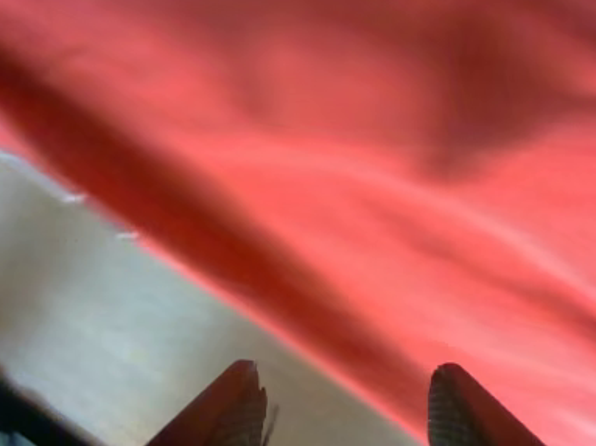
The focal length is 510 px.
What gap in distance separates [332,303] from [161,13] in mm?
99

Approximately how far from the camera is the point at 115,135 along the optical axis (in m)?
0.167

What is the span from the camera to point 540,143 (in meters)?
0.101

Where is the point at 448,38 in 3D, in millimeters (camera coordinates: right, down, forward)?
(32, -39, 102)

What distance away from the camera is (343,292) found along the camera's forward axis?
6.37 inches

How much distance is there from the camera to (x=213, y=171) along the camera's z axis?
155mm

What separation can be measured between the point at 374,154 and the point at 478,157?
2.5 cm

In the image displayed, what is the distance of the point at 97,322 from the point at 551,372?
230mm

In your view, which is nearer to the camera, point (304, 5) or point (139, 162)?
point (304, 5)

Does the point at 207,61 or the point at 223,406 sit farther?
the point at 207,61

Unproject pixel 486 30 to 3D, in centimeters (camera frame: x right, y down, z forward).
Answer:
(3.9, -3.9, 9.8)

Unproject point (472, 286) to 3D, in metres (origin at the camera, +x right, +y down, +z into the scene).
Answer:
(0.047, 0.017, 0.134)

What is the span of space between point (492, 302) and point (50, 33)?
147 mm

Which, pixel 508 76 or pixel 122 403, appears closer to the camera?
pixel 508 76

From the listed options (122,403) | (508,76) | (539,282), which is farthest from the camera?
(122,403)

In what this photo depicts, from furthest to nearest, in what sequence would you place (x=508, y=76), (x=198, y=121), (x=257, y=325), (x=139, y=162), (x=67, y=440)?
(x=67, y=440)
(x=257, y=325)
(x=139, y=162)
(x=198, y=121)
(x=508, y=76)

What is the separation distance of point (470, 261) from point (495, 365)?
0.038 m

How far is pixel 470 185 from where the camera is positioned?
0.112 m

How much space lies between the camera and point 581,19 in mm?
92

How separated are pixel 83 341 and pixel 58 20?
0.208 meters

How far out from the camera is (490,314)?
0.135 metres

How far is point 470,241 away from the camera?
0.409 ft

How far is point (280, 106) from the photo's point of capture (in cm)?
12.5
